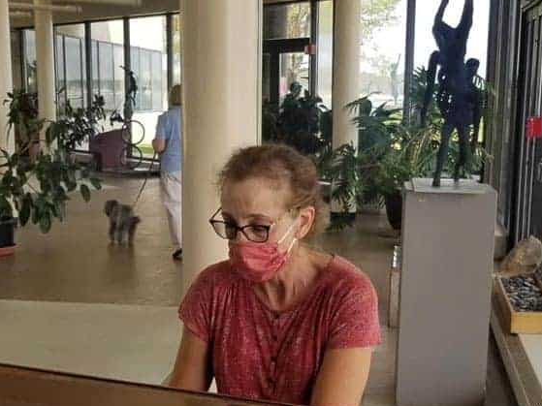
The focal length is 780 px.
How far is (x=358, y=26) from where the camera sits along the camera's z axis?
923cm

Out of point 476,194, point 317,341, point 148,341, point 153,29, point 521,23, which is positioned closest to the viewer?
point 317,341

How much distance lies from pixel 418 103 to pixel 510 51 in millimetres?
1097

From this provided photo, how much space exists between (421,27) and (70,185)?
553 centimetres

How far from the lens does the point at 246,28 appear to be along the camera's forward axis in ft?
12.1

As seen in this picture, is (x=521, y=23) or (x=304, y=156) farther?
(x=521, y=23)

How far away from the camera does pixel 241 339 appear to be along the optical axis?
172 cm

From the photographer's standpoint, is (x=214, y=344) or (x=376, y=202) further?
(x=376, y=202)

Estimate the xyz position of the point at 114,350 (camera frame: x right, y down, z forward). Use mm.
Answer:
(-865, 818, 4334)

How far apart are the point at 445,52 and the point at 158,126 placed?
345 centimetres

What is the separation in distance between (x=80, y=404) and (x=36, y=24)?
1433 cm

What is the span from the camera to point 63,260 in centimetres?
693

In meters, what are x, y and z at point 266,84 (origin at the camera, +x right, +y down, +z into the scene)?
(-0.07, -1.79, 11.82)

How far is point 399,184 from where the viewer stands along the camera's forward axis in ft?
27.7

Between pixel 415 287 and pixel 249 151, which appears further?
pixel 415 287

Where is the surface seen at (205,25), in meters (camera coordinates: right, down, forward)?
(-0.30, -0.81, 3.61)

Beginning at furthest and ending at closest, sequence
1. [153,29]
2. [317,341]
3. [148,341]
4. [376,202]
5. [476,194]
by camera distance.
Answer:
[153,29], [376,202], [148,341], [476,194], [317,341]

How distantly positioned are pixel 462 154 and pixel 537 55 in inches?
106

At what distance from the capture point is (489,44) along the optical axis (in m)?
9.10

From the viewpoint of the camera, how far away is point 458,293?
3732mm

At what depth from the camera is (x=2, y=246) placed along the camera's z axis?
283 inches

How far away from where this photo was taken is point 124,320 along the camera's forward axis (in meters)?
4.95

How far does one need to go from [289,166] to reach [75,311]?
12.4 ft
